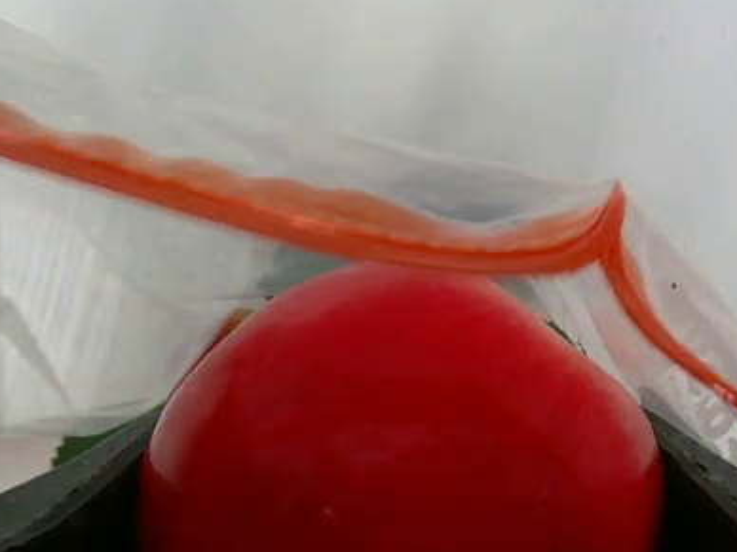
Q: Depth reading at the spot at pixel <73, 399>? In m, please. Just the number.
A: 0.285
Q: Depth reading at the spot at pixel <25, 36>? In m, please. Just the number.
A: 0.295
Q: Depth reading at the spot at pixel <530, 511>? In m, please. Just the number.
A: 0.087
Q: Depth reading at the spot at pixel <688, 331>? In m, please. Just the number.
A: 0.266
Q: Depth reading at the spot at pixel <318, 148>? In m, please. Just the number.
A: 0.285
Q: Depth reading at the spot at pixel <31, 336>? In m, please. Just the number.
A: 0.289
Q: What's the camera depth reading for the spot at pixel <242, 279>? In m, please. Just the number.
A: 0.284
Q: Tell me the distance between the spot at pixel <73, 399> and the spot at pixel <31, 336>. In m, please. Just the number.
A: 0.029
